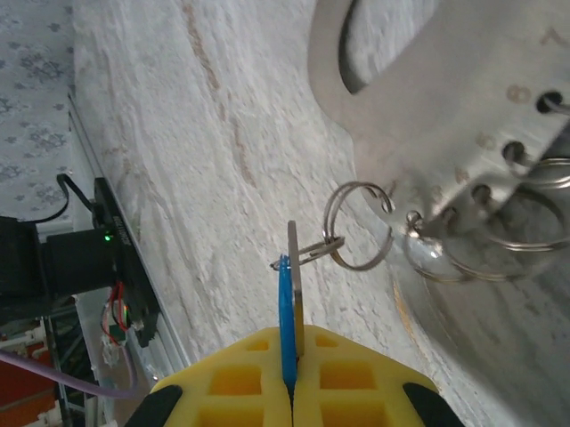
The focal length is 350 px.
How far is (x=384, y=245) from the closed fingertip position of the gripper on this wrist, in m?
0.04

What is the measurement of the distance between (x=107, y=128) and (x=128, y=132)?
0.08 metres

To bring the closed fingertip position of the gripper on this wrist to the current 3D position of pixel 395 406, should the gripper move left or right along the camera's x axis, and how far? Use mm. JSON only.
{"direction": "right", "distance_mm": 17}

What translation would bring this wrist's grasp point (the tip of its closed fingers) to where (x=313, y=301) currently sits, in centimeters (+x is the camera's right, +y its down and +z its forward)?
(0.9, -0.1, 4.2)

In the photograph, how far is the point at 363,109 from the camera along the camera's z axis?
0.343ft

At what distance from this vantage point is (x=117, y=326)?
1.167 feet

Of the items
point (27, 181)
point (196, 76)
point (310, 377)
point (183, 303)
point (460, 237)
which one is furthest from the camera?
point (27, 181)

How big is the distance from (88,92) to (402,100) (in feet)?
1.41

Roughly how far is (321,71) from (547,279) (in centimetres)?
8.7

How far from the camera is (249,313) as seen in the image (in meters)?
0.18

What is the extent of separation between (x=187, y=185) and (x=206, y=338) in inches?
3.93

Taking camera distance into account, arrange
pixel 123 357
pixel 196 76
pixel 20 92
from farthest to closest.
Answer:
pixel 20 92 > pixel 123 357 > pixel 196 76

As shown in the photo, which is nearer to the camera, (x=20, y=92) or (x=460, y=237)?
(x=460, y=237)

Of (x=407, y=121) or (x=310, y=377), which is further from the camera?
(x=407, y=121)

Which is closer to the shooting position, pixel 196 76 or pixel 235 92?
pixel 235 92

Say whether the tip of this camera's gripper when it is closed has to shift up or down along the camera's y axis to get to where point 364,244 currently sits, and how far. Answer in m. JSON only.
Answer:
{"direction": "up", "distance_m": 0.026}

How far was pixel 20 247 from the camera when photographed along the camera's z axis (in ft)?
0.95

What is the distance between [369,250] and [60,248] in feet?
1.02

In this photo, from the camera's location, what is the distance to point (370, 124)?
10.3 cm

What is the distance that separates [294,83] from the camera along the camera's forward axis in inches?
5.01

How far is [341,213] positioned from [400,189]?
0.02 metres

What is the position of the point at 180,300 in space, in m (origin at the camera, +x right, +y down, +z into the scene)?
(-0.078, 0.063, 0.255)

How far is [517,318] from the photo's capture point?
7.9cm

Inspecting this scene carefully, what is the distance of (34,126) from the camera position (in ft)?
1.75

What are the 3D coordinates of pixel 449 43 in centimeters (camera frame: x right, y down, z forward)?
(3.9, -4.1, 8.2)

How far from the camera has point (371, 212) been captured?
0.11m

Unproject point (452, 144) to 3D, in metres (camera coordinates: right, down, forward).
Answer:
(0.041, -0.017, 0.085)
